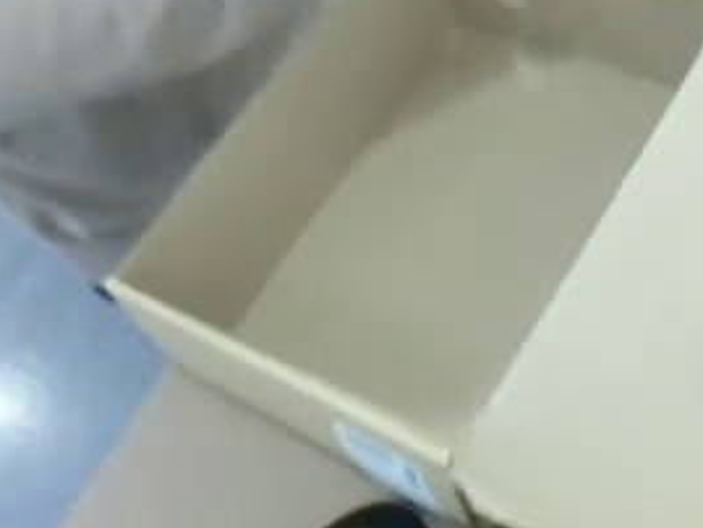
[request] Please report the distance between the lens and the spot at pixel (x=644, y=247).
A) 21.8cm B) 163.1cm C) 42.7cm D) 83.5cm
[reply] C
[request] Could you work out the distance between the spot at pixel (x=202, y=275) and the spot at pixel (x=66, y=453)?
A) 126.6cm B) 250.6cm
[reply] A
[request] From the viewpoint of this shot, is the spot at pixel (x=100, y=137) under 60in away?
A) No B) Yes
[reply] B
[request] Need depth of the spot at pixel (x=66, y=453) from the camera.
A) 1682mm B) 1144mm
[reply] A
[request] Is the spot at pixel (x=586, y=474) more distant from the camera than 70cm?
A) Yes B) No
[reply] B
